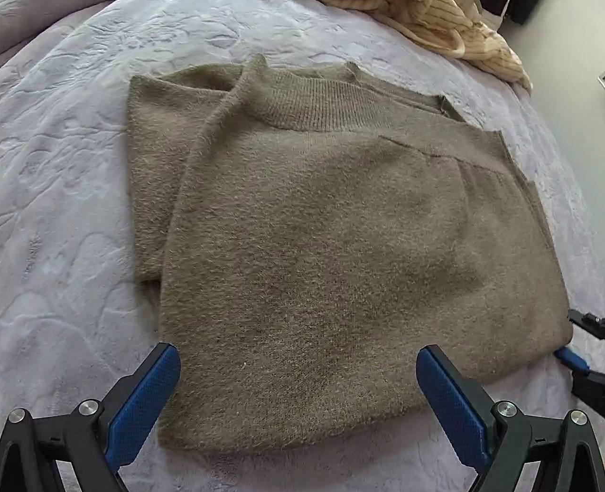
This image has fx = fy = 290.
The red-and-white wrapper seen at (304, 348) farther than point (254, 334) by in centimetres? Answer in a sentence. I can't find the red-and-white wrapper in this picture.
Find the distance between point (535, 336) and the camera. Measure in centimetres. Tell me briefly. 20.0cm, roughly.
